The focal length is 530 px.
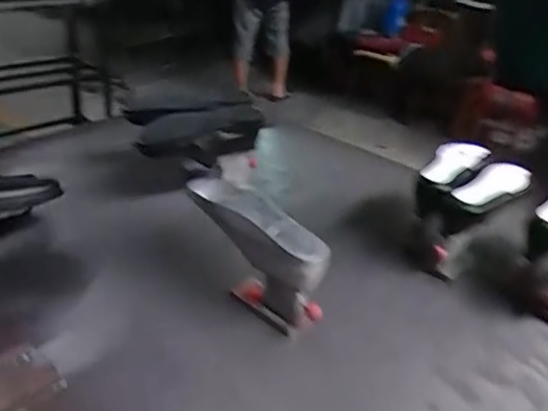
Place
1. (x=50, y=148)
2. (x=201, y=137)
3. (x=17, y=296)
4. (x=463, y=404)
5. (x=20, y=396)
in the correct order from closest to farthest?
(x=20, y=396) < (x=463, y=404) < (x=17, y=296) < (x=201, y=137) < (x=50, y=148)

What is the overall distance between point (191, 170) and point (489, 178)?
634 mm

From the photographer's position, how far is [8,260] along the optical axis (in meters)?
1.035

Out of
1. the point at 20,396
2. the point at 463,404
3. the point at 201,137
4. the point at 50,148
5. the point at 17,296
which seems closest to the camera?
the point at 20,396

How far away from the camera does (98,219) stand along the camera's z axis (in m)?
1.149

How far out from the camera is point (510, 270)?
102.0 cm

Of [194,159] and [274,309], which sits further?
[194,159]

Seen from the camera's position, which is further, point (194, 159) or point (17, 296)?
point (194, 159)

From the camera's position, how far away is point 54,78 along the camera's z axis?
164.6 centimetres

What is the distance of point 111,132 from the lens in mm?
1214

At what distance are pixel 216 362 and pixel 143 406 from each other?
0.391 ft

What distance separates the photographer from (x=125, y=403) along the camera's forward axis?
0.747 meters

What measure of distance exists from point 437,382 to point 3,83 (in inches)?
53.67

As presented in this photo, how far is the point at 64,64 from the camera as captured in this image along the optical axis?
1.689 metres

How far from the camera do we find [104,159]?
1.270m

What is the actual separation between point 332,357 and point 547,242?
472mm

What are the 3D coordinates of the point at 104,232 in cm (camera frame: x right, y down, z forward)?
(-36.8, 5.9, 114.6)

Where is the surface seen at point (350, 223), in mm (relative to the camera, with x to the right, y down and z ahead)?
(177, 41, 1219)

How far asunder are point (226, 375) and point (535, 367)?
521mm

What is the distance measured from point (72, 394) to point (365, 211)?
28.71 inches

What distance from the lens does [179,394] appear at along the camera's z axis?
0.757 metres

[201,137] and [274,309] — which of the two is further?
[201,137]

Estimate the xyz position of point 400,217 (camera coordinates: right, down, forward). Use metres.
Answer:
(0.285, 0.027, 1.192)
